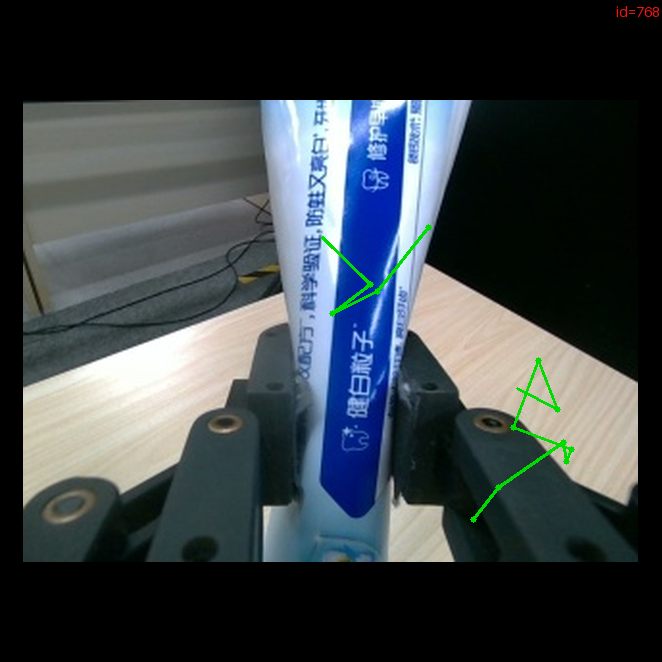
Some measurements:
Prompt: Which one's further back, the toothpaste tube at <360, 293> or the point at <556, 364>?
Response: the point at <556, 364>

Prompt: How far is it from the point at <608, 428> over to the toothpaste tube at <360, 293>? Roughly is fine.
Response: 384mm

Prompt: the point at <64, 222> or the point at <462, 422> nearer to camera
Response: the point at <462, 422>

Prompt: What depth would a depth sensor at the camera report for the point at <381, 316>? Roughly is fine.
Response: 82mm

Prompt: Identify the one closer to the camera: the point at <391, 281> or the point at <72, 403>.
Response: the point at <391, 281>

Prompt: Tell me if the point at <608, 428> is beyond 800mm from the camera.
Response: no

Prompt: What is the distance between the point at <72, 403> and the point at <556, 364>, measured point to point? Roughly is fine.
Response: 440mm

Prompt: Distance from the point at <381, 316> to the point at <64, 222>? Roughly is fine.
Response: 1500mm

